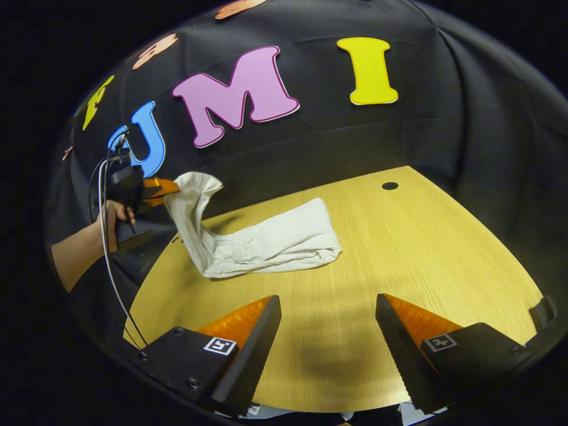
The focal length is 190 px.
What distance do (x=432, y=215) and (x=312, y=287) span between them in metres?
0.351

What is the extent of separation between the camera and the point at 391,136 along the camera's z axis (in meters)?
0.530

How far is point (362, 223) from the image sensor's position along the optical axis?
446mm

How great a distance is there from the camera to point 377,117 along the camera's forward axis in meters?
0.488

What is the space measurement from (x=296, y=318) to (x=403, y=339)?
10.55 inches

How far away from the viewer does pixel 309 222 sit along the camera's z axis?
467 mm

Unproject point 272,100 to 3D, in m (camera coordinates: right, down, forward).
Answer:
(-0.054, -0.378, 0.473)

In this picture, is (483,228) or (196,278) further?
(196,278)

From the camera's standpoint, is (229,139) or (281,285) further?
(229,139)

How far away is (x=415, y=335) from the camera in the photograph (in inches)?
2.51

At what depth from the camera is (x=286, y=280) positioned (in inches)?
15.30

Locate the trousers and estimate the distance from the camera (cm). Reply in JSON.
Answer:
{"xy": [261, 242], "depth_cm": 48.2}

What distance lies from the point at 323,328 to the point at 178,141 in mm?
740

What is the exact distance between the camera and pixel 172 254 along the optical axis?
0.721 metres

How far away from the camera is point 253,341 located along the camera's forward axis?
3.34 inches

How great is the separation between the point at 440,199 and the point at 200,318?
730 mm

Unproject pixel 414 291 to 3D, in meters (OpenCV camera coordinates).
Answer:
(0.213, 0.154, 0.236)

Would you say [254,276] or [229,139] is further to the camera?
[229,139]
